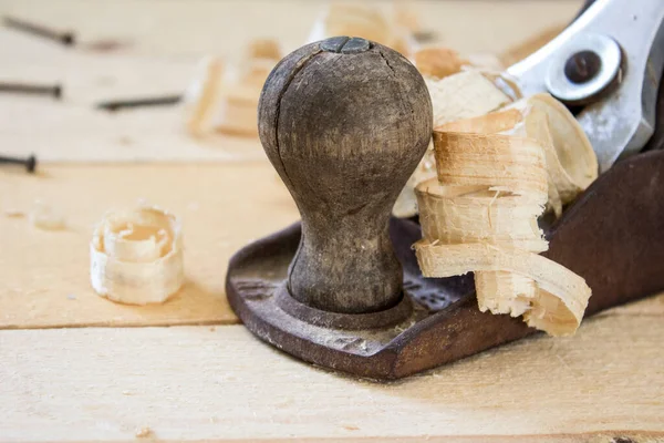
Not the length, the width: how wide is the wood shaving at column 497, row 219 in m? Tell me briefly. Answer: Roughly 0.037 metres.
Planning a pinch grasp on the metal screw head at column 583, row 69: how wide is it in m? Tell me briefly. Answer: About 0.024 metres across.
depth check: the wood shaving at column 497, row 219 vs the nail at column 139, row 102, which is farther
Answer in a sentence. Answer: The nail is farther.
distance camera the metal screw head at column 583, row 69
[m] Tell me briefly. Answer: Close to 0.394 metres.
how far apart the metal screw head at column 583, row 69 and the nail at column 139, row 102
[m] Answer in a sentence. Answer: The distance is about 0.248 metres.
